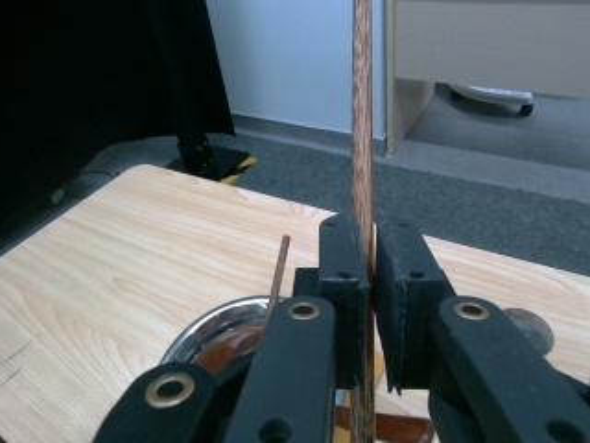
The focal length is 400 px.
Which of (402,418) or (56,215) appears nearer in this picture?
(402,418)

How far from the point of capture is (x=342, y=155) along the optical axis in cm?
165.0

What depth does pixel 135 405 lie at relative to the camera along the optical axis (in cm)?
5.5

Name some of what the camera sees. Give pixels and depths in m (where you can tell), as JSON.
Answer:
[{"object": "chopstick", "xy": [364, 111]}, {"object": "small grey disc", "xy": [520, 327]}, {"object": "bowl", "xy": [216, 336], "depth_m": 0.321}]

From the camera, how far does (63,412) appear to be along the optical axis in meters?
0.33

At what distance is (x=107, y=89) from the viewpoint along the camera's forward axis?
4.725ft

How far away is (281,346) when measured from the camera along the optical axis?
0.06 meters

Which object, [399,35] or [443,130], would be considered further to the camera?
[443,130]

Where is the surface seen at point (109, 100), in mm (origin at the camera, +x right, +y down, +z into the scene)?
(-645, -424, 1458)

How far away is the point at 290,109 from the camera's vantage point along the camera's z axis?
1.76 metres

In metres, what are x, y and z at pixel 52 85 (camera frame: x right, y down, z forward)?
(-0.751, -0.423, 1.308)

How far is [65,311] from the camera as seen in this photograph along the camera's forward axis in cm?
41.7

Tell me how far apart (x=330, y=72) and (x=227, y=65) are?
51.5cm

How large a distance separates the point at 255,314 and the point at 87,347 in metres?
0.17

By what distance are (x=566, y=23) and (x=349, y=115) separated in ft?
2.58

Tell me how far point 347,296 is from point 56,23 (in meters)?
1.51

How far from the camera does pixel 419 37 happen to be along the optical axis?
1286 millimetres

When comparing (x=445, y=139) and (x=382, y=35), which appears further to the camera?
(x=445, y=139)
